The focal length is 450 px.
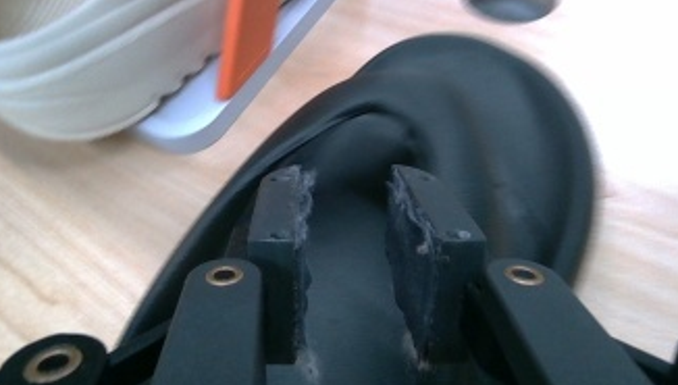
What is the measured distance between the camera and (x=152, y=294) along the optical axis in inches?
6.59

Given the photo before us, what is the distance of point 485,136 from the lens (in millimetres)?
181

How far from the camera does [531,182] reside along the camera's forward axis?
0.176 m

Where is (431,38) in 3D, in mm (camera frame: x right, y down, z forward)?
(43, -73, 214)

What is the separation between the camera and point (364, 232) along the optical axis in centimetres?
15.8

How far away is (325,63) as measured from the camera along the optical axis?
23.4 centimetres

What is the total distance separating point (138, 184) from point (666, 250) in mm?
215

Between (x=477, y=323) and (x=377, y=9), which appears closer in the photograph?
(x=477, y=323)

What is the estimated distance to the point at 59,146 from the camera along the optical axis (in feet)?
0.721

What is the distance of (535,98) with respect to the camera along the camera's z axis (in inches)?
7.64

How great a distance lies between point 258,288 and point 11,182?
0.674 ft

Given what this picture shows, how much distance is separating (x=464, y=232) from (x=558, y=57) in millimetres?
183

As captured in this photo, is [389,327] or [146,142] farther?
[146,142]

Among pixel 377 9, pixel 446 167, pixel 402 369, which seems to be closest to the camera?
pixel 402 369

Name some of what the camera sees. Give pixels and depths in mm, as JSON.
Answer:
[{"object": "black flip-flop", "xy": [496, 127], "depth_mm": 186}]

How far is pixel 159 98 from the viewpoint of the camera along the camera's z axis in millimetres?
205

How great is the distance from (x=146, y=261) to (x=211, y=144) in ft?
0.201

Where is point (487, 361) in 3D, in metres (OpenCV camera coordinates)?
(0.022, 0.026, 0.071)
